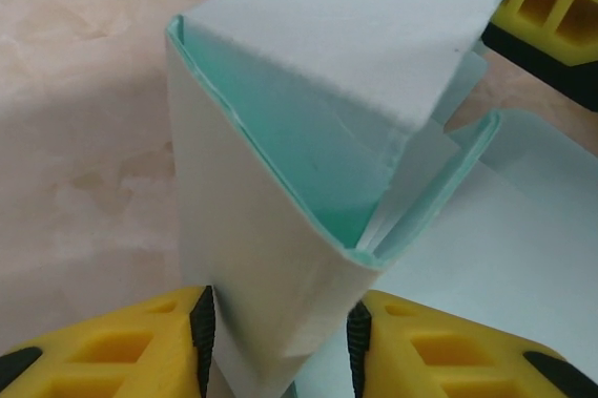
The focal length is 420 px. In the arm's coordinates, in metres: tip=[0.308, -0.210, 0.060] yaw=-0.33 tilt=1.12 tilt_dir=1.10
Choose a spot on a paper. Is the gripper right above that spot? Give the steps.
Paper: pixel (309, 72)
Where the gripper would land: (281, 308)
Offset right in the picture ≈ -0.013 m (measured parallel to the ground, though from here the point appears right of the landing spot)
Offset up in the picture ≈ 0.013 m
Picture right, in the arm's axes = (cos(yaw), sin(yaw)) = (cos(-0.33), sin(-0.33)) = (0.946, -0.324)
Picture up, in the arm's axes = (-sin(yaw), cos(yaw)) = (0.324, 0.946)
Move = offset right × picture right + offset up × picture up = -0.013 × (0.946, -0.324) + 0.013 × (0.324, 0.946) = (-0.008, 0.017) m
New position = tip + move = (0.308, -0.210) + (-0.008, 0.017) = (0.300, -0.193) m
Length of the move = √((-0.008)² + 0.017²) = 0.019 m
Lined up (within 0.02 m)? 0.019 < 0.02, so yes
